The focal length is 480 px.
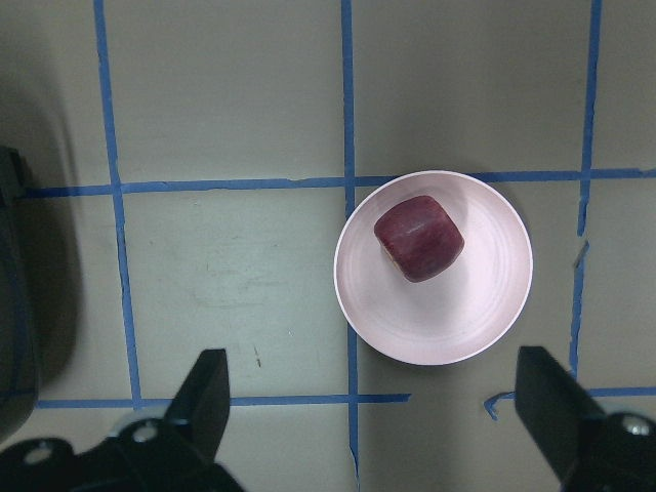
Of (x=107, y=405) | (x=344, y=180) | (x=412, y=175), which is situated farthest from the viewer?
(x=107, y=405)

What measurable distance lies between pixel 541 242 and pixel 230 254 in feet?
1.057

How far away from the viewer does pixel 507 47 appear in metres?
0.463

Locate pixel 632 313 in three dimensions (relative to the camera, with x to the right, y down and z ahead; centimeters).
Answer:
(31.4, 7.3, 50.7)

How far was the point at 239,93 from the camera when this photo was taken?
0.471 meters

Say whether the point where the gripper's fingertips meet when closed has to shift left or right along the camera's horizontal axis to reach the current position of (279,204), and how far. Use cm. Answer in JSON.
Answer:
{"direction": "left", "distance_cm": 7.0}

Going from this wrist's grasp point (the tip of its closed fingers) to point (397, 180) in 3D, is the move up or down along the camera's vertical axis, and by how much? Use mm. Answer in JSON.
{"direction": "up", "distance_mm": 99}

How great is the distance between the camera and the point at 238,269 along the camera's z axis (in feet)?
1.642

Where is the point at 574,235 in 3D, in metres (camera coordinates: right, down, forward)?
(0.245, -0.009, 0.493)

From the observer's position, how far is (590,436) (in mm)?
105

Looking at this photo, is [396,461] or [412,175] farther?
[396,461]

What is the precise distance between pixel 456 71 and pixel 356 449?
0.414 metres

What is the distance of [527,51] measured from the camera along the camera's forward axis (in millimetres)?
464

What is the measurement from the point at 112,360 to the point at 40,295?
3.97 inches

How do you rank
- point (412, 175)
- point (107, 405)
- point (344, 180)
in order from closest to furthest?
point (412, 175)
point (344, 180)
point (107, 405)

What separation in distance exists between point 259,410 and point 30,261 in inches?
11.36

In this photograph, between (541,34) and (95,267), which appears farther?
(95,267)

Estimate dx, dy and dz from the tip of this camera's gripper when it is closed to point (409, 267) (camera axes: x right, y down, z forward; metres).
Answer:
(0.053, -0.018, 0.266)

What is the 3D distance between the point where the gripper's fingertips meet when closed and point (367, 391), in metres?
0.384

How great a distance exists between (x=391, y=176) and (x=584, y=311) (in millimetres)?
251

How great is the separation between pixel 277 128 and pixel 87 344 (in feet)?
1.010

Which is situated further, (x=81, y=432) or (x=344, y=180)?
(x=81, y=432)

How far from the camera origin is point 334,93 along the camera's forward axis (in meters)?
0.471

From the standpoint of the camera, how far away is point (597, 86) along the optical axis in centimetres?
46.9

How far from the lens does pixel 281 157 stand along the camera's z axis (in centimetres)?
48.1

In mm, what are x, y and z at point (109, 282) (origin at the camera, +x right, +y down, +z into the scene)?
(-238, 40, 503)

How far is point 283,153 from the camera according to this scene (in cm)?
48.1
